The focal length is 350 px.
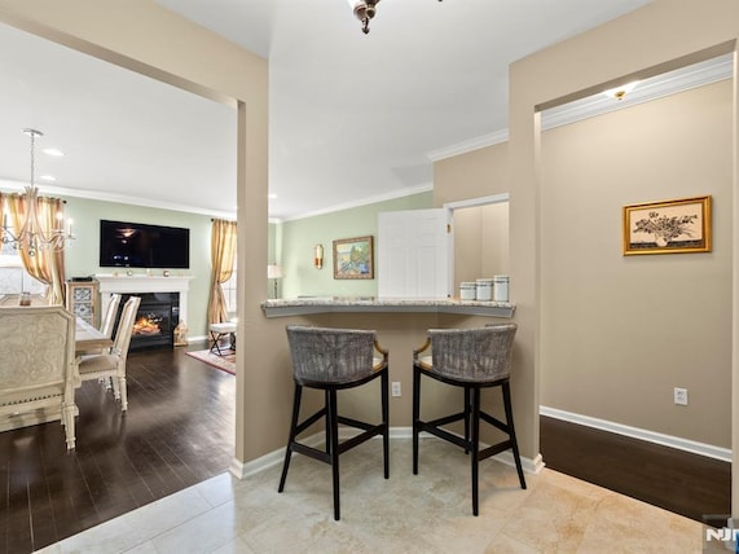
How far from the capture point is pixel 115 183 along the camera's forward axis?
5.25 m

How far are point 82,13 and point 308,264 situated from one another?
6.11m

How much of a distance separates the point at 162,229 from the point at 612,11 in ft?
22.9

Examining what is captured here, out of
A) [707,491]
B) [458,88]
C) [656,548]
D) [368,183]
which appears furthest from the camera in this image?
[368,183]

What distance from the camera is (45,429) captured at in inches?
114

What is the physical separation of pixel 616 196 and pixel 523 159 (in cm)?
115

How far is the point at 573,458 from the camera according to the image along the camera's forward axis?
7.87ft

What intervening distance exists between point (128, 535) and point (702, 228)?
3.93 m

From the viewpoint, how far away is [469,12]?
1915 millimetres

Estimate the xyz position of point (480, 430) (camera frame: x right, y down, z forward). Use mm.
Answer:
(821, 1131, 2555)

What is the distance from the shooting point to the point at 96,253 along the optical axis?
230 inches

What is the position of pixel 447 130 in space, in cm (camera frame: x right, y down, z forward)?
(78, -147, 347)

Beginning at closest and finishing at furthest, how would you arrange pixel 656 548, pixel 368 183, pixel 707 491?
pixel 656 548, pixel 707 491, pixel 368 183

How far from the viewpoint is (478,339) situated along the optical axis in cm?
188

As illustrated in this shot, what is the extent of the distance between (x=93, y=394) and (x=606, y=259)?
5225mm

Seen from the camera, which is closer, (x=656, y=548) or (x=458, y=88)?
(x=656, y=548)

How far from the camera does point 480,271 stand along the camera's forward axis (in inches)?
176

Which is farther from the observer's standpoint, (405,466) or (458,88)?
(458,88)

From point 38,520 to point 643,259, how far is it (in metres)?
4.18

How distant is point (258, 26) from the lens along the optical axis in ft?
6.67

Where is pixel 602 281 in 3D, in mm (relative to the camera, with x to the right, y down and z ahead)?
(1961, 39, 2914)

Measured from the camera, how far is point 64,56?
2.26 meters

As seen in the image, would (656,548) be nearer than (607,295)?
Yes
